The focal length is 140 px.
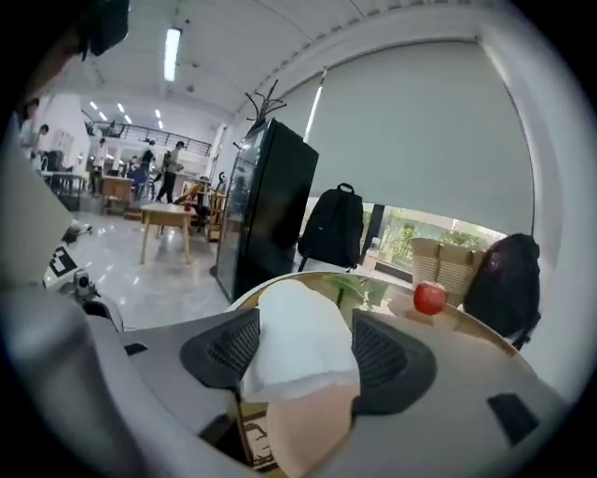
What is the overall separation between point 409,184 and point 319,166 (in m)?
0.751

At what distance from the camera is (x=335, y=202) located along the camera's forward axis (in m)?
0.847

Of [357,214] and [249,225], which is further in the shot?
[357,214]

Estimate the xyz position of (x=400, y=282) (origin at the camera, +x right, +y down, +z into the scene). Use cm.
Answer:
(57.0, 23.8, 70.1)

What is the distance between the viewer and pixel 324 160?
111.9 centimetres

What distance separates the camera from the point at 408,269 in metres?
0.725

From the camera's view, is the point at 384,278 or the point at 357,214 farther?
the point at 357,214

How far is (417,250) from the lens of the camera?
1.796 feet

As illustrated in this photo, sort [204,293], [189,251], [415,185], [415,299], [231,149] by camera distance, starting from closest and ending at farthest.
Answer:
1. [415,299]
2. [415,185]
3. [204,293]
4. [189,251]
5. [231,149]

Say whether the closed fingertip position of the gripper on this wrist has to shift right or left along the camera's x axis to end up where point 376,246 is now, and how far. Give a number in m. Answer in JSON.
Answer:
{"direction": "right", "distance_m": 0.415}

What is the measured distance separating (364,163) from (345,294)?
94.1 cm

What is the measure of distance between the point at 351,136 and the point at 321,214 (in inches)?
28.69

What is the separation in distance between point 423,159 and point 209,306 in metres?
1.535

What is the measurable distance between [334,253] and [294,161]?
0.584 meters

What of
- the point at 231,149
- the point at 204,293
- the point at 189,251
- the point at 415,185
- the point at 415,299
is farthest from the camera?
the point at 231,149

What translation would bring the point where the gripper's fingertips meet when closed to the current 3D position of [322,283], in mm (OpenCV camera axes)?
(52, 41, 198)

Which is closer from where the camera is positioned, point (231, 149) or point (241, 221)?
point (241, 221)

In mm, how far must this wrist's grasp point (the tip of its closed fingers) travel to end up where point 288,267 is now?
891

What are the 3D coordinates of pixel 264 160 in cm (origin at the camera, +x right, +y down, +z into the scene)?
(-18.9, -41.1, 64.3)

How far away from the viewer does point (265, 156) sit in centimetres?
64.0

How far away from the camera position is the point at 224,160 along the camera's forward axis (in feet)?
9.492

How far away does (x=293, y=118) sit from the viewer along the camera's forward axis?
4.889ft

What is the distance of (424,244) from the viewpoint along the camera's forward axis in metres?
0.516

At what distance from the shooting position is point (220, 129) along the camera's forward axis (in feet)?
9.782

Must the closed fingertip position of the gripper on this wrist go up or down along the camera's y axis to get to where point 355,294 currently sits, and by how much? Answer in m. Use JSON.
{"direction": "down", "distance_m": 0.064}

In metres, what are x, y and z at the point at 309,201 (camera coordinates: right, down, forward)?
(0.064, -0.348, 1.193)

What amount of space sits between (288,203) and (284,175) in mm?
172
